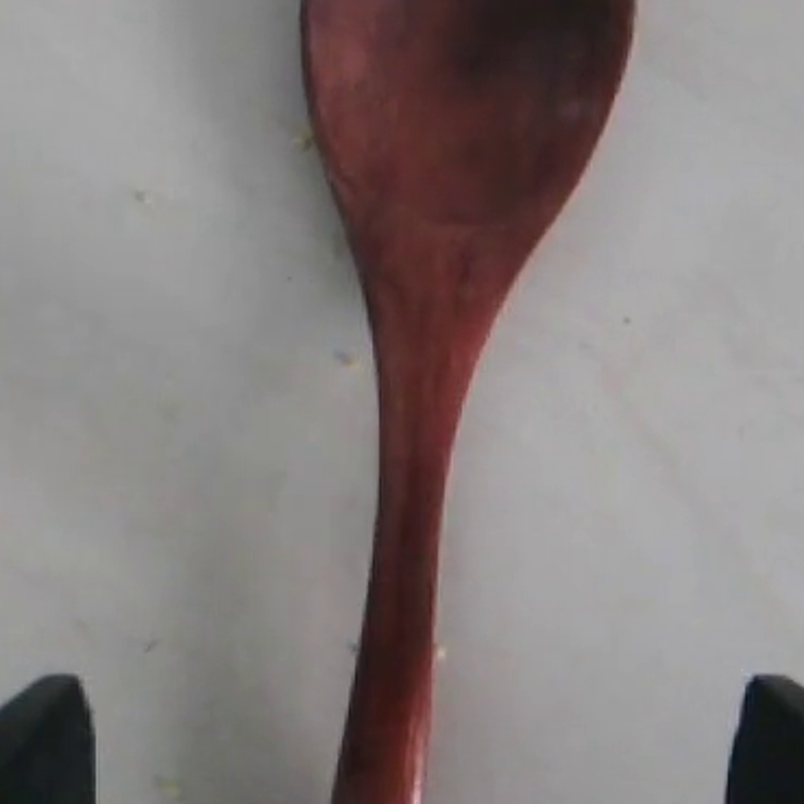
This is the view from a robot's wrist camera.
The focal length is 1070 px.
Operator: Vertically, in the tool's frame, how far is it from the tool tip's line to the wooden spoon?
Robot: Should be 2.7 in up.
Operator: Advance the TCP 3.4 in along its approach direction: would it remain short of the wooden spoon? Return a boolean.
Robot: false
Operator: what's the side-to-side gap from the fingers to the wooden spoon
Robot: 0.2 in right.
